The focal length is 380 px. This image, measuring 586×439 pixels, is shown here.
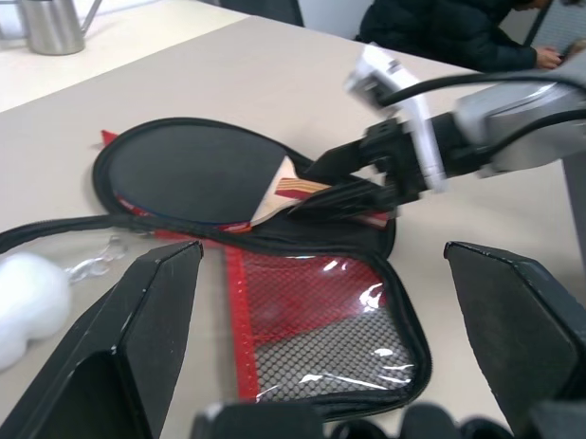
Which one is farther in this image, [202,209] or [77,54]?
[77,54]

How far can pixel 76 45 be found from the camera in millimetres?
523

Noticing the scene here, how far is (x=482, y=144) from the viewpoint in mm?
242

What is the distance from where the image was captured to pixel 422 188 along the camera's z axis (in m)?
0.26

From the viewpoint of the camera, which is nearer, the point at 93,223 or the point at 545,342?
the point at 545,342

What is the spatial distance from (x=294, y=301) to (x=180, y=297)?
0.549ft

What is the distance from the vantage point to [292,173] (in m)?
0.35

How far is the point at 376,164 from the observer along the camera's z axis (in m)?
0.27

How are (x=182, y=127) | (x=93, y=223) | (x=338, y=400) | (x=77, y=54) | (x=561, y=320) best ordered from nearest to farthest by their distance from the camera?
1. (x=561, y=320)
2. (x=338, y=400)
3. (x=93, y=223)
4. (x=182, y=127)
5. (x=77, y=54)

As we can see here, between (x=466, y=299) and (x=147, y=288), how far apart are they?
0.245 ft

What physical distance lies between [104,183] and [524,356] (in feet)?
1.04

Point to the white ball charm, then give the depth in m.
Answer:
[27,294], 0.203 m

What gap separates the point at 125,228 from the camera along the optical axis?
0.929 feet

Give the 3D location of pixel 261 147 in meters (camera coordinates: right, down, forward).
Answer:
(-0.032, -0.071, 0.375)

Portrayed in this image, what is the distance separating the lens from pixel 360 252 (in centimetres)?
27.2

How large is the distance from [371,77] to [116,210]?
0.21m

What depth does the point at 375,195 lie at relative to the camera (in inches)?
10.73

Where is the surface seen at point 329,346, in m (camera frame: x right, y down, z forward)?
(0.022, 0.078, 0.228)
